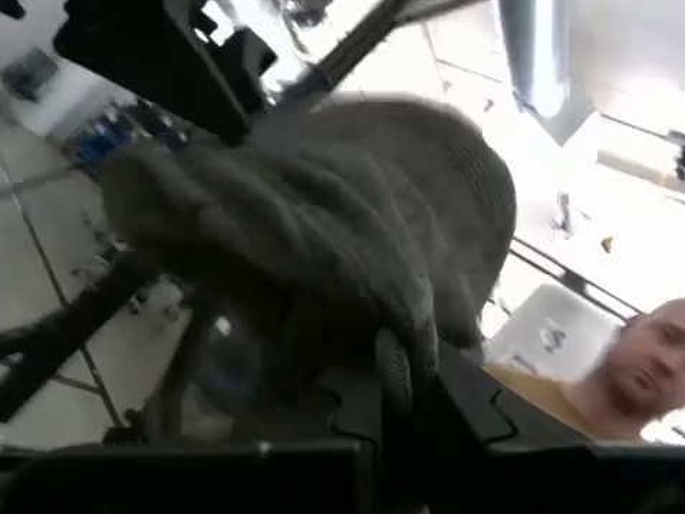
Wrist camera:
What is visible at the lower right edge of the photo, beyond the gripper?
A person is visible at the lower right edge of the photo.
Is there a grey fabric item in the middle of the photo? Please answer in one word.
Yes
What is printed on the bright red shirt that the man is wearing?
The man's shirt is not bright red; it is a mustard yellow colour.
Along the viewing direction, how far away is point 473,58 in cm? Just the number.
297
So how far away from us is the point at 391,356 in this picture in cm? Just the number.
9
